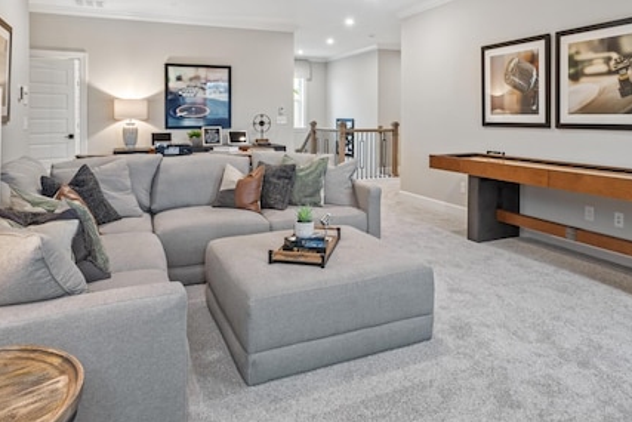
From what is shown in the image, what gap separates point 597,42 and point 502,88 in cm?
112

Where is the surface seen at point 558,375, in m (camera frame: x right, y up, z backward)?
(1.09, -0.73, -2.30)

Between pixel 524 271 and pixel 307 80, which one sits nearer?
pixel 524 271

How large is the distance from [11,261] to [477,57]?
4.85 m

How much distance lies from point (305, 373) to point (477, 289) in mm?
1569

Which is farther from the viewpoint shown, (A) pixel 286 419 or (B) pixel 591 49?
(B) pixel 591 49

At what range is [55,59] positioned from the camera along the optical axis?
21.7 ft

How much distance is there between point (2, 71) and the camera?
164 inches

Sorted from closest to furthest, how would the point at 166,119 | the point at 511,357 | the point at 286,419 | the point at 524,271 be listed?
the point at 286,419 → the point at 511,357 → the point at 524,271 → the point at 166,119

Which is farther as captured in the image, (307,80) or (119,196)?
(307,80)

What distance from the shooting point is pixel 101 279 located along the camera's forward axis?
2.38m

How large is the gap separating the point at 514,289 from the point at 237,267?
76.0 inches

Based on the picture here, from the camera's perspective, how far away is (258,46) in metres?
7.48

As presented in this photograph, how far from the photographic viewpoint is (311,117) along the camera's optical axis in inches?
475

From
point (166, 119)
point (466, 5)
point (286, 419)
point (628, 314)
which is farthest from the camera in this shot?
point (166, 119)

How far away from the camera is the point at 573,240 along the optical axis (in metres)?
4.01

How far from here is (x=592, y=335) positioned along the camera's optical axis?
8.83 ft

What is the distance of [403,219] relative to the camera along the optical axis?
572cm

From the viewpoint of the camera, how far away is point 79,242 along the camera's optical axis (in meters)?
2.30

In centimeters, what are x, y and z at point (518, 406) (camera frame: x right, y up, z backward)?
(81, -78, -208)

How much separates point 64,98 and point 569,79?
5.89 metres

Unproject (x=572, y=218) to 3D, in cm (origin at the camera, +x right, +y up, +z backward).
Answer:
(223, -6, -437)

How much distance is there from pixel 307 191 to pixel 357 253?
1.61 metres
